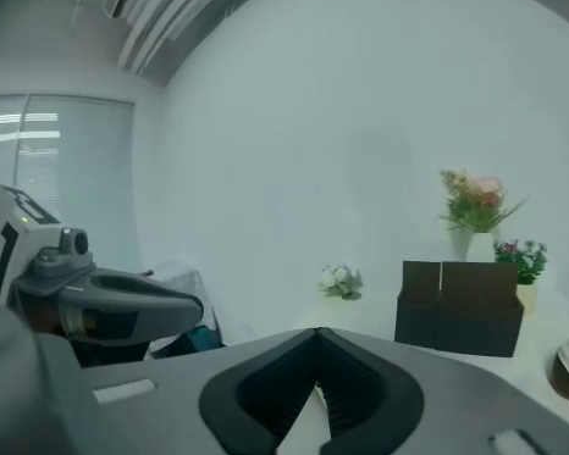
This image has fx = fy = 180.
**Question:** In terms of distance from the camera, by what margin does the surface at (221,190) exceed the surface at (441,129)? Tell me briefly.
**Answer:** Roughly 640 mm farther from the camera.

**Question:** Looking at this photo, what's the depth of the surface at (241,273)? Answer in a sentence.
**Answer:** The surface at (241,273) sits about 1028 mm away.

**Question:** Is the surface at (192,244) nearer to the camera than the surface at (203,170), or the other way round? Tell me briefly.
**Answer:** Closer: the surface at (203,170)

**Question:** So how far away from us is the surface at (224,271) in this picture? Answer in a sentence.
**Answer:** I'd say 1134 mm.

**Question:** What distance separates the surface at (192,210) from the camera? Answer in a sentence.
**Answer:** It's about 1271 mm away.

